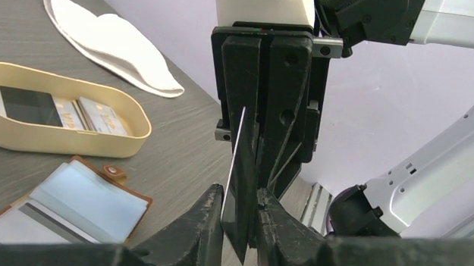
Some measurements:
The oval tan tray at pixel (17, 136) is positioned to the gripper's left.
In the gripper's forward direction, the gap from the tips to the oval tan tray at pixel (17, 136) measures 13.6 cm.
